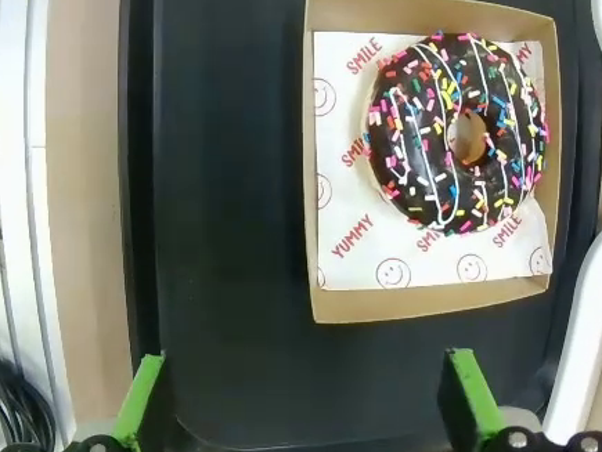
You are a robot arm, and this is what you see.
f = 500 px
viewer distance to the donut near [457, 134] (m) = 0.226
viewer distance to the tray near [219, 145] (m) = 0.234
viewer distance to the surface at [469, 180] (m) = 0.214
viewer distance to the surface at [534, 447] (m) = 0.089
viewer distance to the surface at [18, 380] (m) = 0.373
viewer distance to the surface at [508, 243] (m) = 0.256
